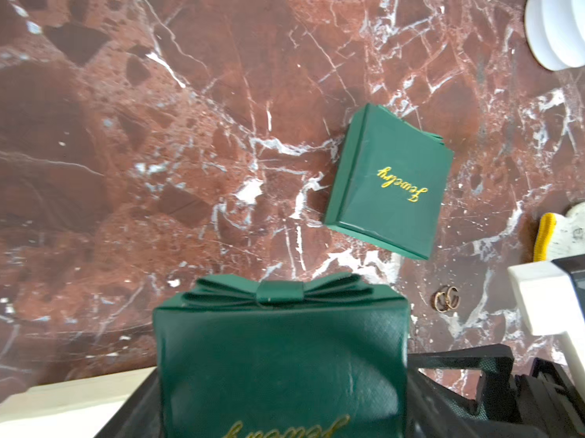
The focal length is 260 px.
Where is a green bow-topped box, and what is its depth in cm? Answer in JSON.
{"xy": [280, 357], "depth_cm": 8.4}
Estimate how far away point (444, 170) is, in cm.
20.7
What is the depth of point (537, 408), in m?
0.147
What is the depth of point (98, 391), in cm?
14.5
